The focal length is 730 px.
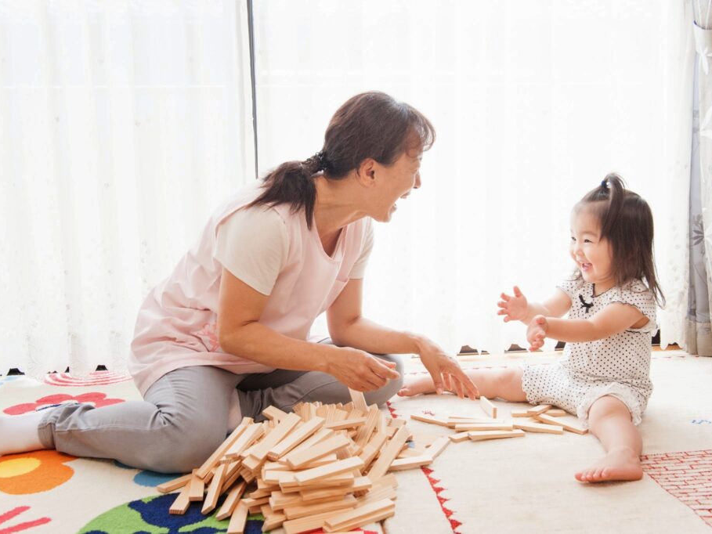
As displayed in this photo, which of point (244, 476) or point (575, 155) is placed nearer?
point (244, 476)

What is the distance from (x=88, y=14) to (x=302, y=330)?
148 centimetres

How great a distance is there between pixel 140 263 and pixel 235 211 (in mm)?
1034

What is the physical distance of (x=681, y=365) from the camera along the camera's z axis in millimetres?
2709

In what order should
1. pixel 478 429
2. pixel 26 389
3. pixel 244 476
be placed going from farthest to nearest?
pixel 26 389 > pixel 478 429 > pixel 244 476

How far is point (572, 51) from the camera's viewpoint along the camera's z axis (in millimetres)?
2807

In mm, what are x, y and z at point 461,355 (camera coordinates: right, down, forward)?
(429, 360, 2944)

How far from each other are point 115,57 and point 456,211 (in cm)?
138

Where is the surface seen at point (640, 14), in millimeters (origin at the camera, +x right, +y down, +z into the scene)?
(1106, -982, 2809)

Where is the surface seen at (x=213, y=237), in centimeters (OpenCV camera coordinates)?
(-38, -8, 194)

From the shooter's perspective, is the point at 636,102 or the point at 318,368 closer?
the point at 318,368

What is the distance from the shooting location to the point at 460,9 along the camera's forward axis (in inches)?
107

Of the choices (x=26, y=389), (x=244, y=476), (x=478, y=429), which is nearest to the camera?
(x=244, y=476)

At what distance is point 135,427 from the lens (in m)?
1.73

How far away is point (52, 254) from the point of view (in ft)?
8.91

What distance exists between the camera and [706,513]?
1.50m

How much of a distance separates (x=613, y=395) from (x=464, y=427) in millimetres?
428

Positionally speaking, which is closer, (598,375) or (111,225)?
(598,375)

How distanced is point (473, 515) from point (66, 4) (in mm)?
2222

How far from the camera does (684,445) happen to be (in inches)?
74.5

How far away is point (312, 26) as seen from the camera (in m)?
2.66

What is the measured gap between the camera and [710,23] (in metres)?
2.73

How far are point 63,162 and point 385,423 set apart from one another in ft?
5.15
